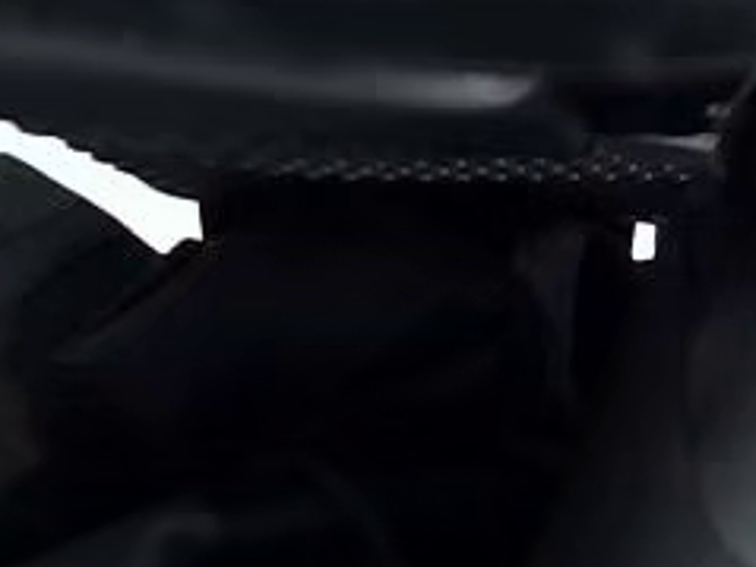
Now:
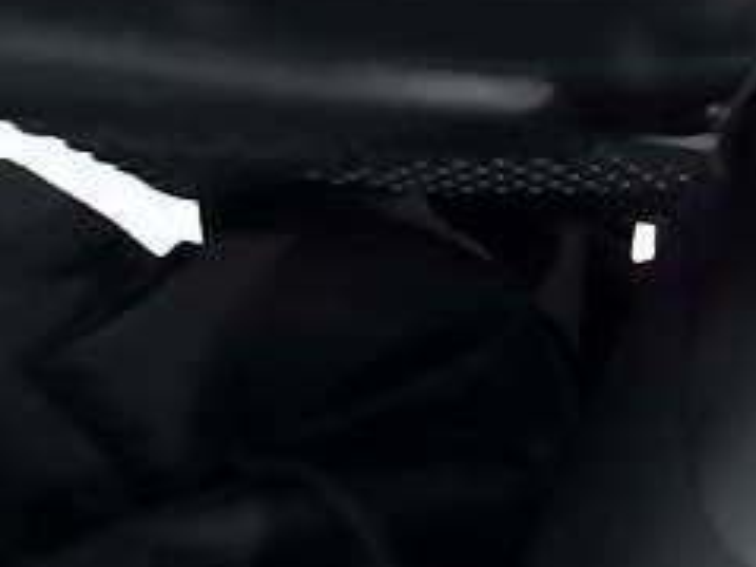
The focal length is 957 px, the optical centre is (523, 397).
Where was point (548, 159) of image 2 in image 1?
on the gripper
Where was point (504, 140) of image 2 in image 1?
on the gripper
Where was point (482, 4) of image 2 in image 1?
on the gripper
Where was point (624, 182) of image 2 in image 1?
on the gripper
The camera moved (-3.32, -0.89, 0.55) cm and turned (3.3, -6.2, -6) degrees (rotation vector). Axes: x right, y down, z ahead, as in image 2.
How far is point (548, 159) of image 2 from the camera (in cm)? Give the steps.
Same point in image 1: it moves with the camera, so can't triangulate
Depth ≈ 7.0 cm
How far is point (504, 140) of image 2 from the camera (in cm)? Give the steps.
Same point in image 1: it moves with the camera, so can't triangulate
Depth ≈ 6.7 cm
